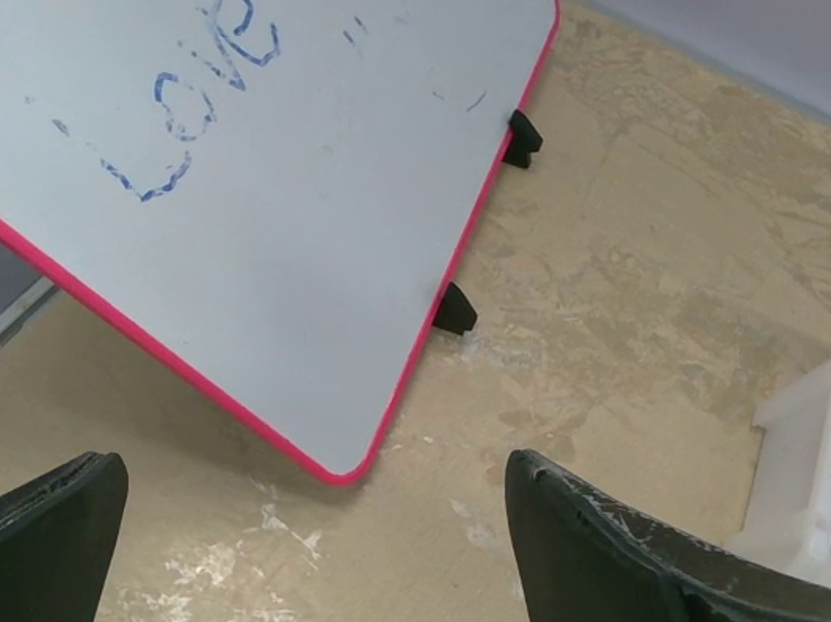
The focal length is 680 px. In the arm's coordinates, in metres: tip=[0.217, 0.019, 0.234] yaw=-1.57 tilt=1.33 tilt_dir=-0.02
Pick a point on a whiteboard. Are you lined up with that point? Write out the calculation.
Whiteboard: pixel (214, 137)
Spot straight below the gripper: (299, 609)
Offset right in the picture ≈ -0.044 m
Offset up in the picture ≈ 0.174 m
Picture right, in the arm's axes = (cos(yaw), sin(yaw)) = (cos(-1.57), sin(-1.57)) = (0.001, -1.000)
Picture up, in the arm's axes = (-sin(yaw), cos(yaw)) = (1.000, 0.001)
Move = offset right × picture right + offset up × picture up = -0.044 × (0.001, -1.000) + 0.174 × (1.000, 0.001) = (0.174, 0.044) m
Target = tip + move = (0.217, 0.019) + (0.174, 0.044) = (0.391, 0.063) m
Distance to move = √(0.174² + 0.044²) = 0.179 m
Lined up (within 0.02 m)? 0.179 ≥ 0.02, so no
